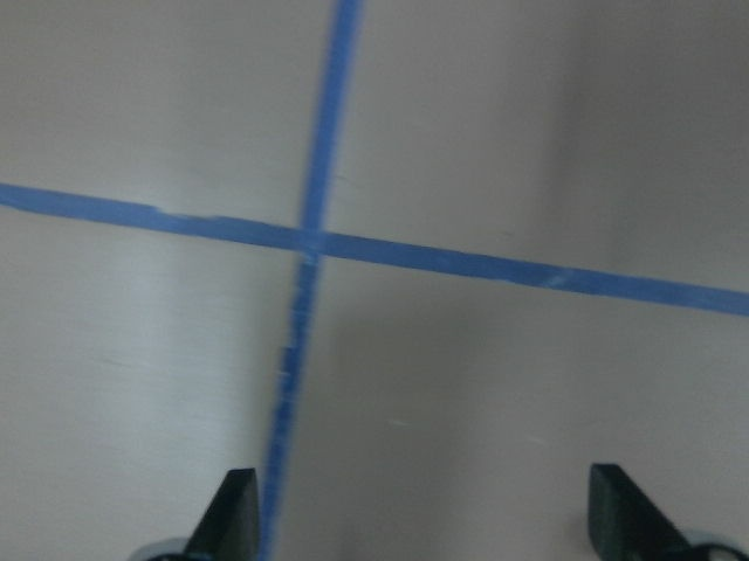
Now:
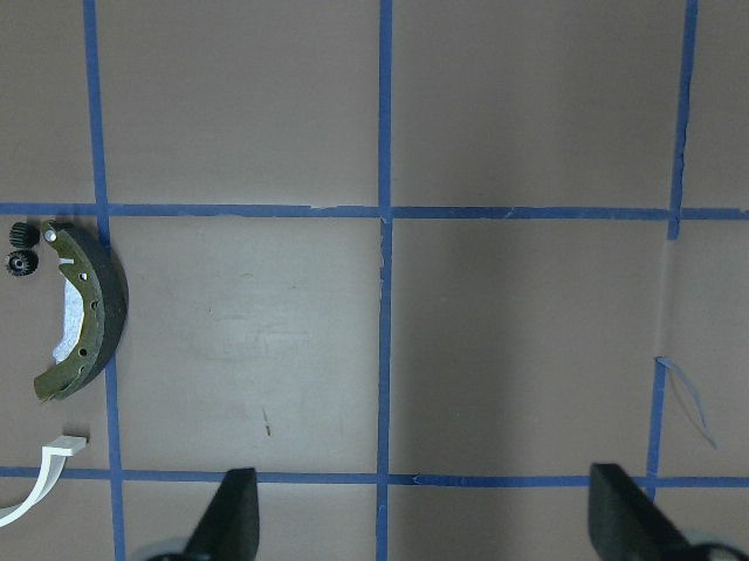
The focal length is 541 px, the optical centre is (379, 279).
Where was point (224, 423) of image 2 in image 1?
out of view
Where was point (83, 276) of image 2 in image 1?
out of view
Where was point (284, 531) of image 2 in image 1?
out of view
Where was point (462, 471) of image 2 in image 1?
out of view
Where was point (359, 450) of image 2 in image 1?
out of view
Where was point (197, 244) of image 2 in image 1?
out of view
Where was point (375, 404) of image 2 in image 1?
out of view
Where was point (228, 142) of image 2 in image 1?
out of view
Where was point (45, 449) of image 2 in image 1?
out of view
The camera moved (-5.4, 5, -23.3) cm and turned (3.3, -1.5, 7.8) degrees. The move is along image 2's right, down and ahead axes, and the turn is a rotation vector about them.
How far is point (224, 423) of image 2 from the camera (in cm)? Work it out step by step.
In image 1: out of view, so can't triangulate
Depth by eye ≈ 48.0 cm
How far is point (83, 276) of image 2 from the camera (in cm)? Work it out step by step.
In image 1: out of view, so can't triangulate
Depth by eye ≈ 44.0 cm
